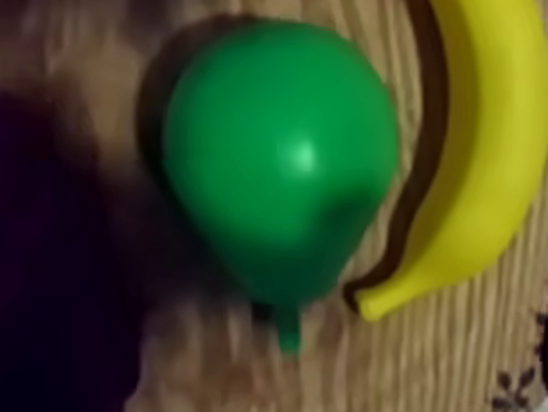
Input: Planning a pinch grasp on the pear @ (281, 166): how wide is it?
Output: The physical width of the pear @ (281, 166) comes out to 63 mm.
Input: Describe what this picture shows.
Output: A shiny green object shaped like a pear or balloon lies beside a yellow banana on a brown, striped surface, with a dark area on the left.
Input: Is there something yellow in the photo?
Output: Yes, there is.
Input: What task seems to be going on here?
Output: Possibly picking up toy fruit
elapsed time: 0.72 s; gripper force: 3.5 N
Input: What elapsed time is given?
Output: The elapsed time is 0.72 s.
